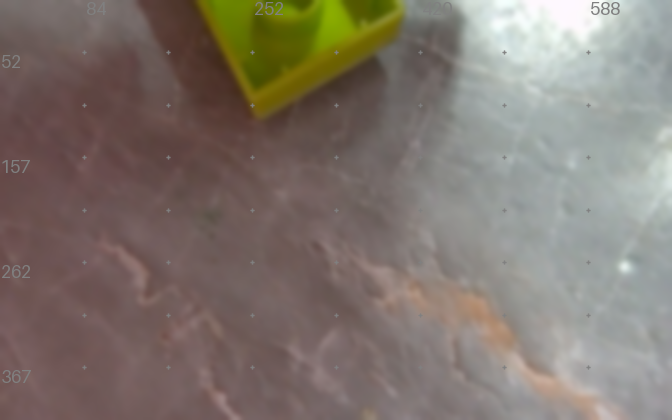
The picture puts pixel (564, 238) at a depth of 10.5 cm.
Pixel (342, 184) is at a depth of 10.6 cm.
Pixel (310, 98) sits 11.0 cm from the camera.
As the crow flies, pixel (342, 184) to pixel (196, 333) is 4.0 cm.
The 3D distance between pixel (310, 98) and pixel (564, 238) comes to 5.6 cm.
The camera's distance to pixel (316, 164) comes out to 10.7 cm.
